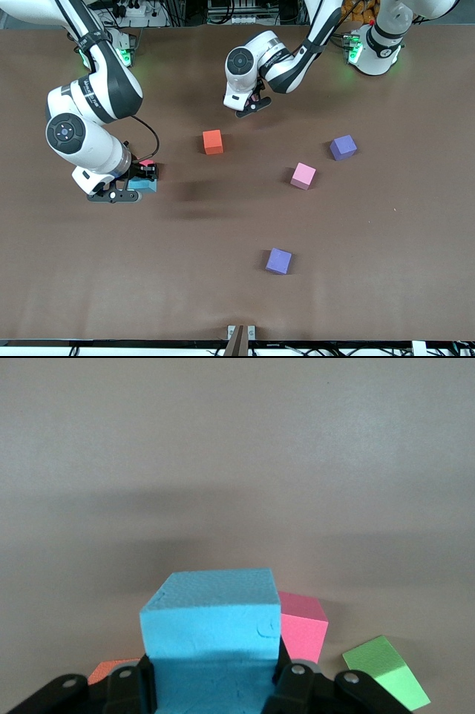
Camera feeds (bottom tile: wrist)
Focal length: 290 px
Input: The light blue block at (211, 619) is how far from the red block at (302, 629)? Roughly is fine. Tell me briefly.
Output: ~0.22 metres
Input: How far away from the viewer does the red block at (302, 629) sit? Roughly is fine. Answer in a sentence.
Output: It's 0.31 metres away.
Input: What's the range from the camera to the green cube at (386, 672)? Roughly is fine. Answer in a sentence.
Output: The camera is 0.31 metres from the green cube at (386, 672).
